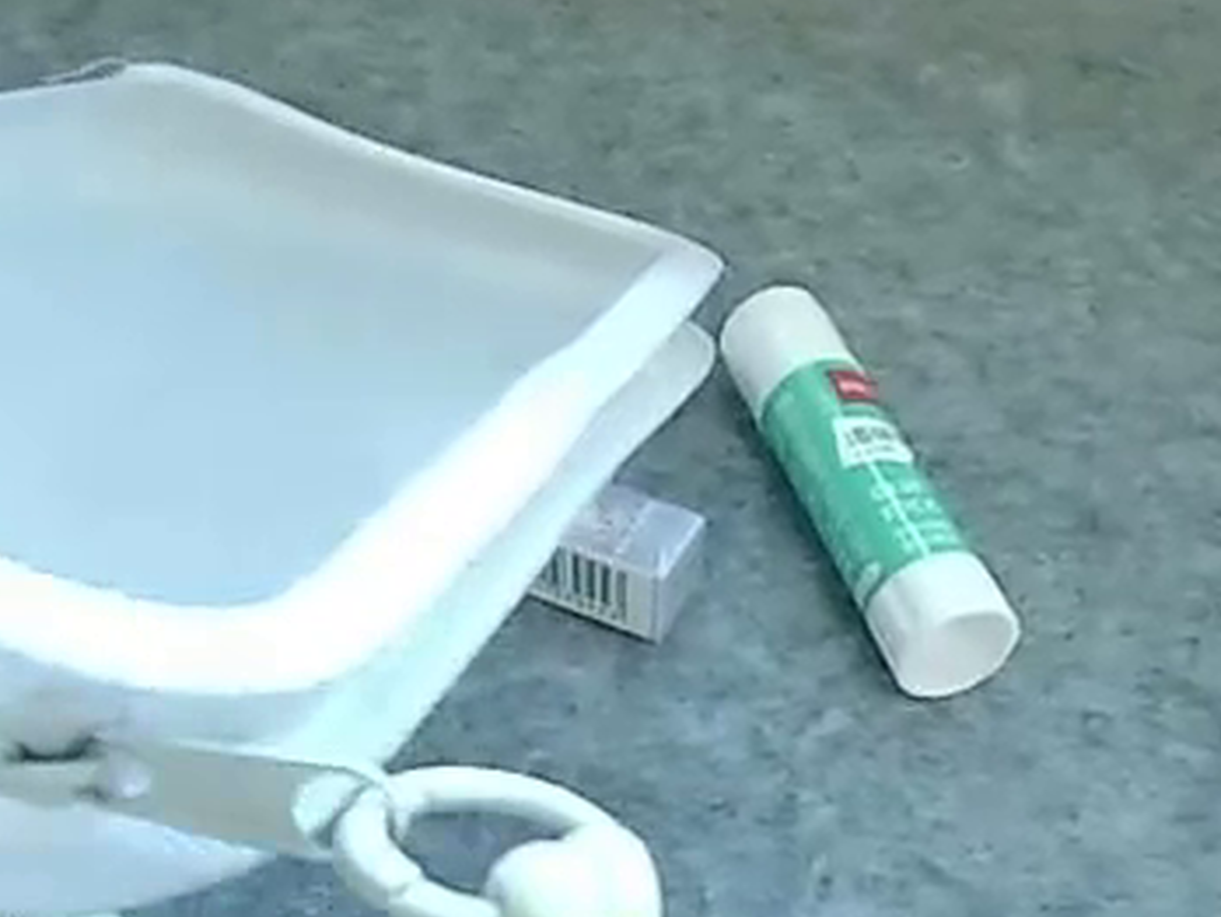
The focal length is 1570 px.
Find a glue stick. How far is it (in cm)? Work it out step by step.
Position in the image: (865, 516)
Endpoints: (811, 522), (916, 459)
Size in the image = sqrt((916 - 811)**2 + (522 - 459)**2) = 122 px
Actual size ~ 1.9 cm
Depth = focal length * actual size / size in the image = 1570 * 1.9 / 122 = 24.5 cm
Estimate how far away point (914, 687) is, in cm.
23.8
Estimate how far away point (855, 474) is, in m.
0.25
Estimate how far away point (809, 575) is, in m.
0.26
